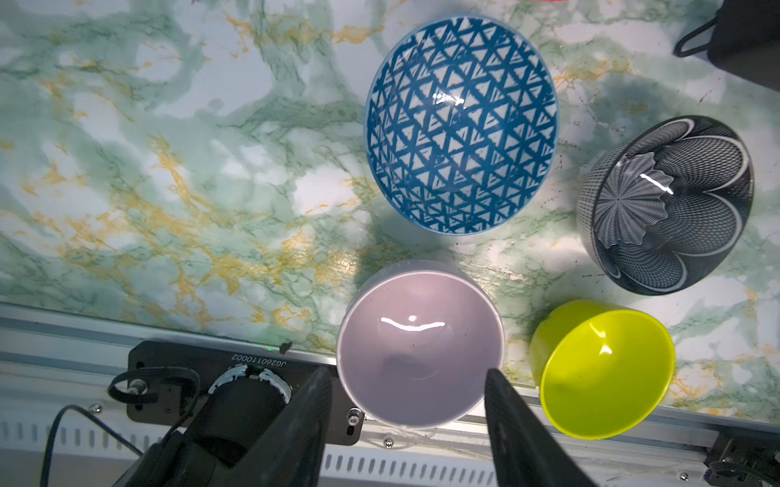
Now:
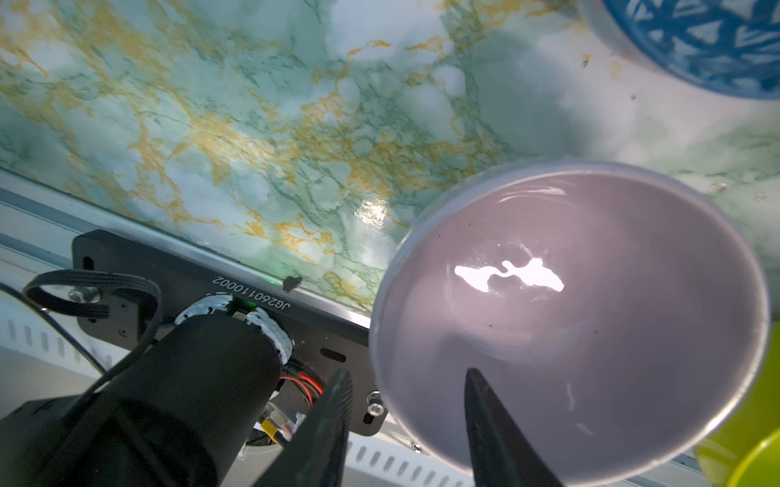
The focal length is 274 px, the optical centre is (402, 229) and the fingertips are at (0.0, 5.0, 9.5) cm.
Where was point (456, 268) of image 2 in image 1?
[383, 318]
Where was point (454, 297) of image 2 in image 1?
[385, 334]
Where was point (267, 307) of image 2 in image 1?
[271, 367]
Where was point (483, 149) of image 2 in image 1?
[388, 247]
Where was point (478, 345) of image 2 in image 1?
[406, 358]
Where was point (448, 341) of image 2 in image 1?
[387, 360]
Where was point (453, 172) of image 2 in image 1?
[374, 261]
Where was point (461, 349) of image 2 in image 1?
[396, 363]
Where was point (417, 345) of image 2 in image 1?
[369, 365]
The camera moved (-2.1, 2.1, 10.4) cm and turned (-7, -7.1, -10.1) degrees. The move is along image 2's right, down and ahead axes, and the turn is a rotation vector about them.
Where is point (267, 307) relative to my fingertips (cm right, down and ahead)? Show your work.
In image 1: (271, 367)
Lens distortion: small
With the camera's turn undone = (271, 367) rotated by (7, 7.1, 10.1) degrees = (298, 302)
Disparity in x = 298 - 267 = 31 px
Pixels from centre = 298 - 402 = -104 px
Depth = (focal length · move right - pixels from centre · move ahead) / disparity = (274 · (-2.1) - (-104) · 10.4) / 31 = (-575.4 - (-1081.6)) / 31 = 506.2 / 31 = 16.3 cm
Right of the camera ≈ -8.0 cm
Down from the camera ≈ 4.4 cm
From the fingertips = (right, down, depth) - fingertips = (-8.0, 4.4, 16.3) - (0.0, 5.0, 9.5) = (-8.0, -0.6, 6.8) cm
Would the fingertips close on that exact spot? no
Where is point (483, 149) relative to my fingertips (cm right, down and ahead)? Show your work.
In image 1: (388, 247)
Lens distortion: small, but non-square pixels can throw off triangulation
Estimated depth ≈ 12.8 cm
Right of the camera ≈ 3.8 cm
Down from the camera ≈ -3.5 cm
From the fingertips = (right, down, depth) - fingertips = (3.8, -3.5, 12.8) - (0.0, 5.0, 9.5) = (3.8, -8.5, 3.3) cm
Would the fingertips close on that exact spot? no
